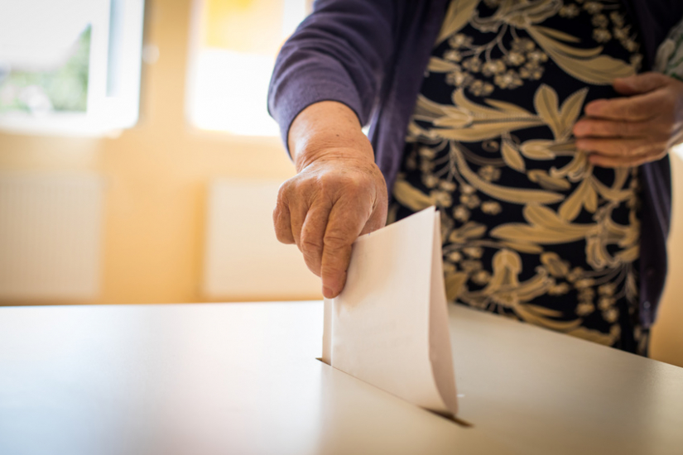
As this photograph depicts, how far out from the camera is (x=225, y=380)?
0.38m

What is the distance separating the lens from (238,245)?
300 cm

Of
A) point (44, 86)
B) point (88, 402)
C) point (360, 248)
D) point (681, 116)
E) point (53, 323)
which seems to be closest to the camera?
point (88, 402)

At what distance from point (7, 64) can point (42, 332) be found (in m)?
2.99

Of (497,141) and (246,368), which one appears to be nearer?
(246,368)

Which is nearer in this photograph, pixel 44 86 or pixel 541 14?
pixel 541 14

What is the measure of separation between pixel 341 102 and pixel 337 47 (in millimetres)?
124

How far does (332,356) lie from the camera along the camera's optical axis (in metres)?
0.43

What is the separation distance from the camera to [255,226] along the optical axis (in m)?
3.01

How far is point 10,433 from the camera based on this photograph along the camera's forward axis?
278 millimetres

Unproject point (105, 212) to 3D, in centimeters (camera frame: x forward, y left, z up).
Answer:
(287, 139, 9)

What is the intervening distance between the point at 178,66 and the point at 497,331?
285cm

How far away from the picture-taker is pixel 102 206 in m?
2.84

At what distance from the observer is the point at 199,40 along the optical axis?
2961mm

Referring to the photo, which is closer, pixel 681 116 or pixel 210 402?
pixel 210 402

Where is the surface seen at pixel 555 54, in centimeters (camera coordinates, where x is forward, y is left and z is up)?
(71, -31, 26)

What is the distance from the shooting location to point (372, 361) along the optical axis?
0.38m

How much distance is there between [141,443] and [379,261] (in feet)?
0.65

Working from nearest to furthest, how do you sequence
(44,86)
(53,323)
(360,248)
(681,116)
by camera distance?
(360,248) → (53,323) → (681,116) → (44,86)

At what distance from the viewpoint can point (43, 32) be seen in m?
2.80

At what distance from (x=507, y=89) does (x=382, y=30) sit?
0.20 metres

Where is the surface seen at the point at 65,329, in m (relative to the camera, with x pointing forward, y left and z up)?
(0.51, 0.29, -0.11)

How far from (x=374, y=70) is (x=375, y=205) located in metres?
0.35
